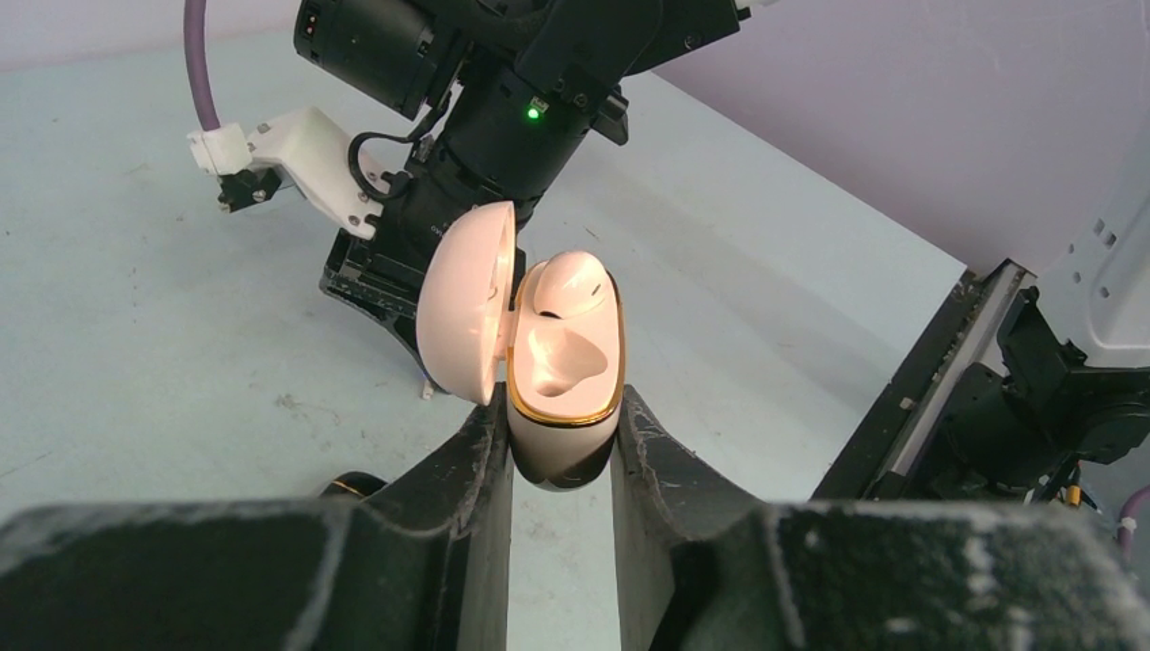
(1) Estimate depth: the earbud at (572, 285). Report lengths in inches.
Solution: 4.8 inches from the camera.
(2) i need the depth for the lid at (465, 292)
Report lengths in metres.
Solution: Around 0.102 metres.
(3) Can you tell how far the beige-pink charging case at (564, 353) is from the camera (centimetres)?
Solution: The depth is 11.6 centimetres.
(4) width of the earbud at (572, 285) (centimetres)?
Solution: Maybe 1.6 centimetres.
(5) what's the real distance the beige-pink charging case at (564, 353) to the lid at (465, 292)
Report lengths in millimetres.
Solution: Estimated: 25 millimetres.
